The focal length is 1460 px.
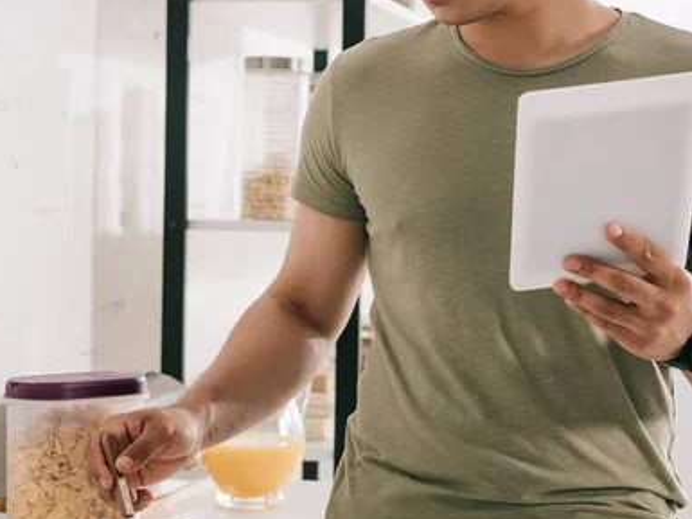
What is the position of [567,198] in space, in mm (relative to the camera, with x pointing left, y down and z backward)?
(-176, -49, -1176)

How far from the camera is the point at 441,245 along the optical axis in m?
1.45

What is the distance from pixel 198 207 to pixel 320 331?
117cm

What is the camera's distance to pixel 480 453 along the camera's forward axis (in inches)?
55.5

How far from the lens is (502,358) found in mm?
1412

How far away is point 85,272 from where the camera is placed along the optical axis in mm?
2396

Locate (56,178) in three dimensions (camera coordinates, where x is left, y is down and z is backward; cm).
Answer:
(45, -13, -227)

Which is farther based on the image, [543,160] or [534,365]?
[534,365]

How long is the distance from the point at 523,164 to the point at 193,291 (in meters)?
1.63

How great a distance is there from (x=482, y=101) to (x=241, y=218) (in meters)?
1.17

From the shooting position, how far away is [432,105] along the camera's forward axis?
1.50m

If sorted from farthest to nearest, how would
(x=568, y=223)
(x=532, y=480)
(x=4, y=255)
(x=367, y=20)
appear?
(x=367, y=20) → (x=4, y=255) → (x=532, y=480) → (x=568, y=223)

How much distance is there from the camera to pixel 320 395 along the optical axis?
8.51 ft

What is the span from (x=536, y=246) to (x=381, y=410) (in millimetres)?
362

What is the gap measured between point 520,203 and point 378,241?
0.35m

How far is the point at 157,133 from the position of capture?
2.69m

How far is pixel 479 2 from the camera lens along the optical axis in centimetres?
142

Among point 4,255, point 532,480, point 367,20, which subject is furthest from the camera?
point 367,20

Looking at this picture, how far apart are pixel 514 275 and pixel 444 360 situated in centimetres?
25

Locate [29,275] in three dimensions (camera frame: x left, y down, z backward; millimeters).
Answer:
(478, 24, -2195)

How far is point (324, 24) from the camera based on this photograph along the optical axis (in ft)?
8.74

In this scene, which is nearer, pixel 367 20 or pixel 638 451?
pixel 638 451

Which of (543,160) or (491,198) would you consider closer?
(543,160)
